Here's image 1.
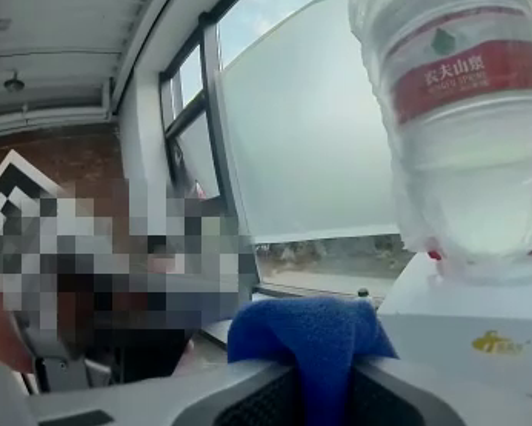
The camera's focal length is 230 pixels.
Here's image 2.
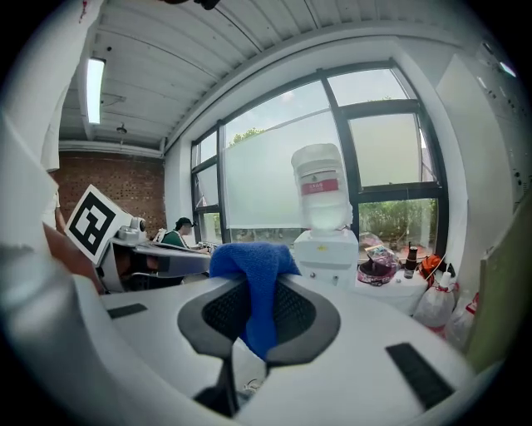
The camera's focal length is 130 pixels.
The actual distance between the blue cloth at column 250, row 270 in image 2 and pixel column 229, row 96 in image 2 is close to 2101 mm.
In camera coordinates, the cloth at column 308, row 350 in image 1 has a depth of 83 mm.
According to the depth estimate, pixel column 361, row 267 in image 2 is 816 mm from the camera.
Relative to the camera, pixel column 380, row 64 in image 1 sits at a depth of 272 mm.
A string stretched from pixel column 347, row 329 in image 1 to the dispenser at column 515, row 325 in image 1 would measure 214 mm.
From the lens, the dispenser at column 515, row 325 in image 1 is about 123 mm away.
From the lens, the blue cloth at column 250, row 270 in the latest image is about 91 mm away.
